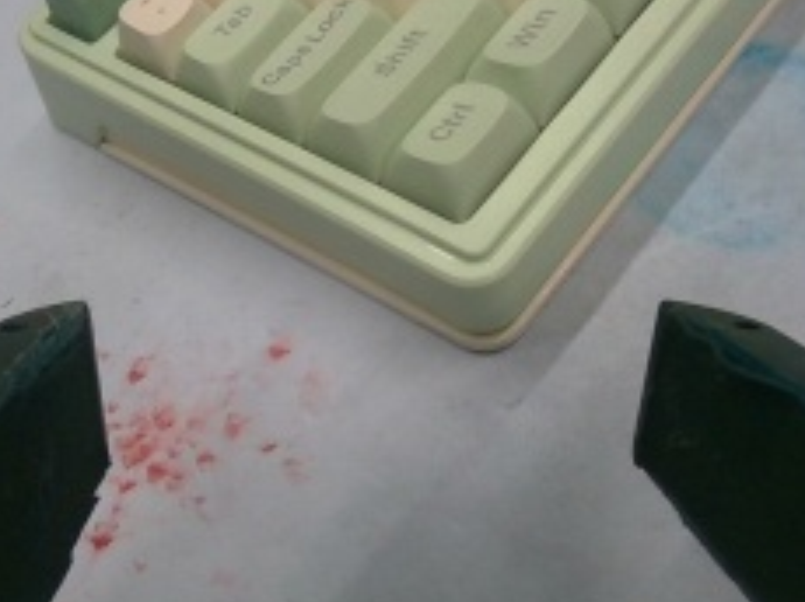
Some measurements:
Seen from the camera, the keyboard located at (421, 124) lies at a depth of 12.9 centimeters.
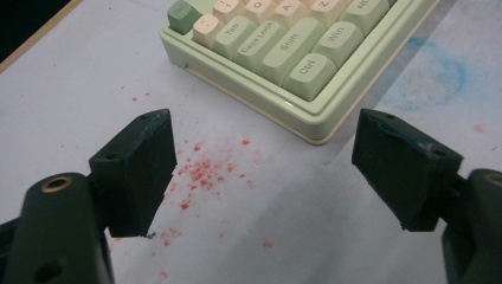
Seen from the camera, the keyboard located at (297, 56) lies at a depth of 13.2 centimeters.
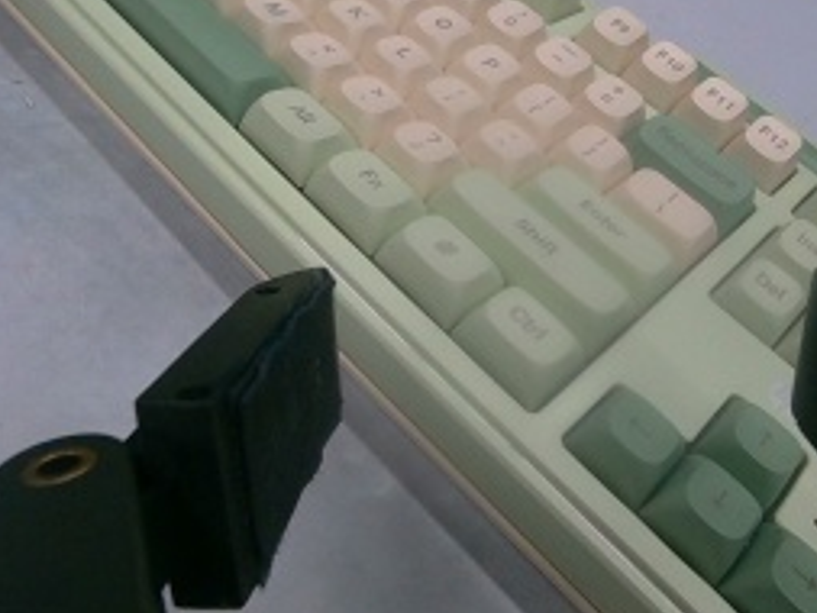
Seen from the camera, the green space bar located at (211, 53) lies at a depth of 16.2 centimeters.
